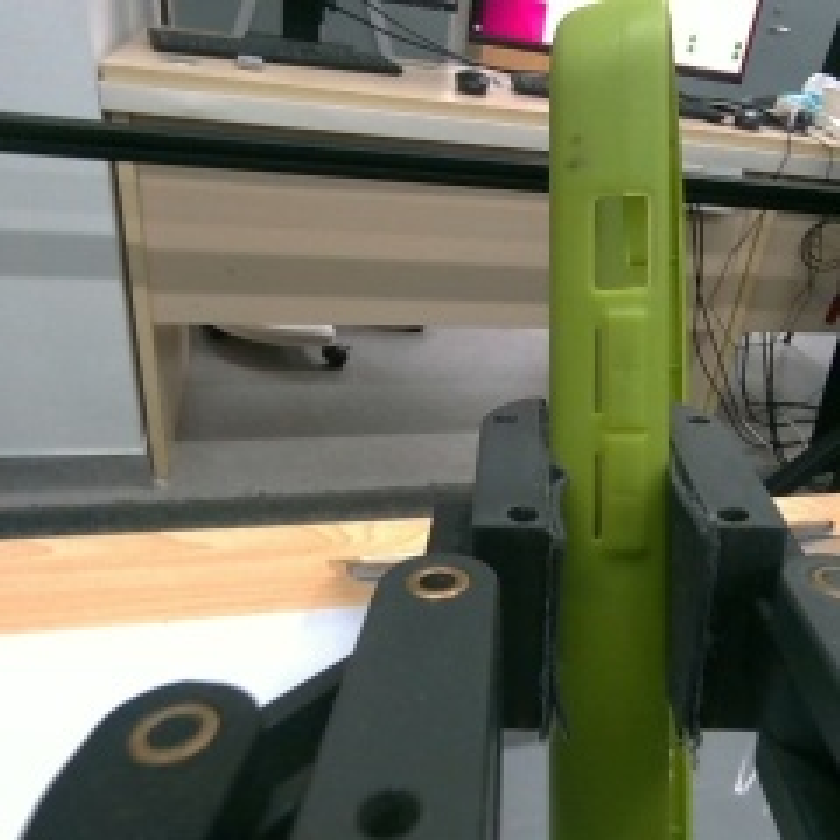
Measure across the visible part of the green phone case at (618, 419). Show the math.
Physical span ≈ 1.4 cm
Edges: (551, 419), (670, 419)
Span in the image = 670 - 551 = 119 px
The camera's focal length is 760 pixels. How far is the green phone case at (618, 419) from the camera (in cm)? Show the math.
Depth = focal length · physical span / span in the image = 760 · 1.4 / 119 = 8.9 cm
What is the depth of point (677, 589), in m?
0.088
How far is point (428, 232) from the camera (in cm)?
139.1
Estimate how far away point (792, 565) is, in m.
0.072
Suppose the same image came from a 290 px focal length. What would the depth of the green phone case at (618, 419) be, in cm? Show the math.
Depth = focal length · physical span / span in the image = 290 · 1.4 / 119 = 3.4 cm
